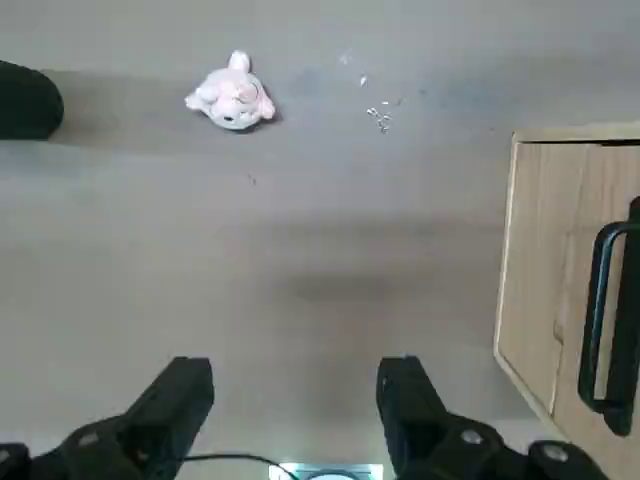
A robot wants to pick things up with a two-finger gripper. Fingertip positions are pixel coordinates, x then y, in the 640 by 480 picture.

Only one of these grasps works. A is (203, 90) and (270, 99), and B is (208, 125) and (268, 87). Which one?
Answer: B

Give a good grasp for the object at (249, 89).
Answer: [[212, 65], [247, 133]]

